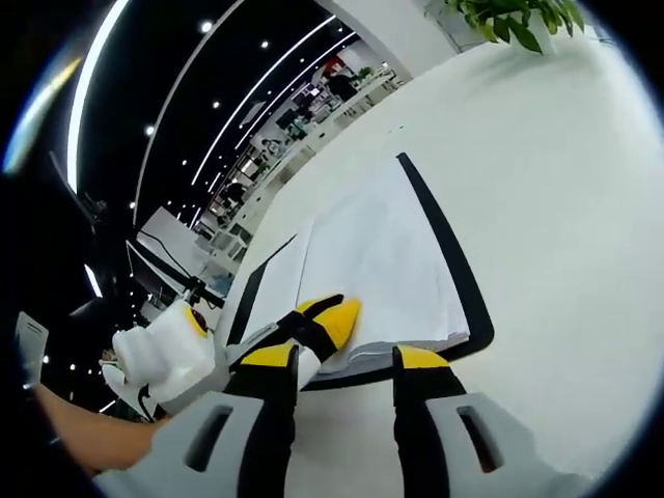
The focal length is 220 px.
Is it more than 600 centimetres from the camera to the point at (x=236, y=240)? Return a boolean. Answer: False
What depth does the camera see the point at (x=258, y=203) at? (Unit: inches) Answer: 102.9 inches
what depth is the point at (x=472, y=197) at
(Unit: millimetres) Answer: 174 millimetres
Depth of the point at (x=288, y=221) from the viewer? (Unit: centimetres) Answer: 58.9 centimetres
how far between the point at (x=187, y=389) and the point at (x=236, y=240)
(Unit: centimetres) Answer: 336.6 centimetres
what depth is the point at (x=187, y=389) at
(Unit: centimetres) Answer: 8.9 centimetres
